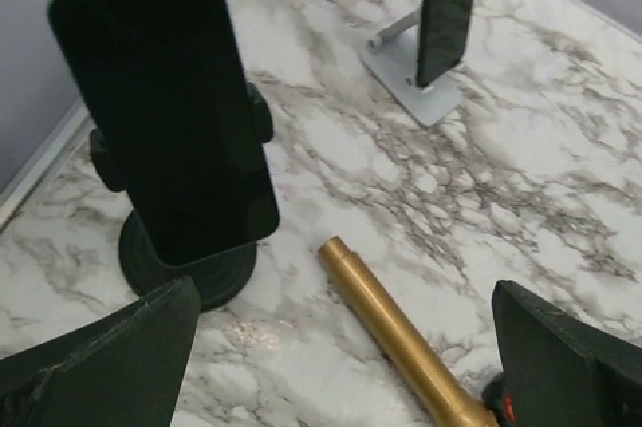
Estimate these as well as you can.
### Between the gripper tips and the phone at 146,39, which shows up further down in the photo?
the gripper tips

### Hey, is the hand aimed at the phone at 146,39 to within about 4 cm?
no

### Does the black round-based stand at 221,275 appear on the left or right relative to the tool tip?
left

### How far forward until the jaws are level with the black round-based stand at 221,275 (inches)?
approximately 6.5 in

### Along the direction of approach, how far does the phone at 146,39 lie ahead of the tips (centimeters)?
approximately 12.0 cm

